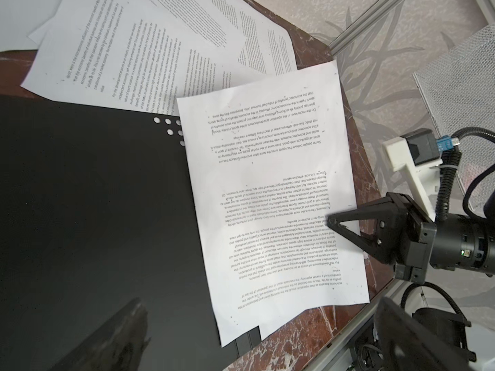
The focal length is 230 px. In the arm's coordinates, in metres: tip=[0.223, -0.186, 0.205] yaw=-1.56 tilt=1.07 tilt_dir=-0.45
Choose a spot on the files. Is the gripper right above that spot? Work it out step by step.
Files: pixel (274, 188)
Going straight down, the gripper lands at: (134, 304)
Offset right in the image ≈ 0.126 m
Offset up in the image ≈ 0.127 m
Image right, in the arm's axes = (cos(yaw), sin(yaw)) = (cos(-1.56), sin(-1.56)) = (0.011, -1.000)
Image up, in the arm's axes = (-sin(yaw), cos(yaw)) = (1.000, 0.011)
Move = offset right * image right + offset up * image up = 0.126 * (0.011, -1.000) + 0.127 * (1.000, 0.011) = (0.128, -0.125) m
Goal = tip + move = (0.223, -0.186) + (0.128, -0.125) = (0.351, -0.311) m
Length of the move = sqrt(0.128^2 + (-0.125)^2) = 0.179 m
Lined up (within 0.02 m)? 0.179 >= 0.02, so no
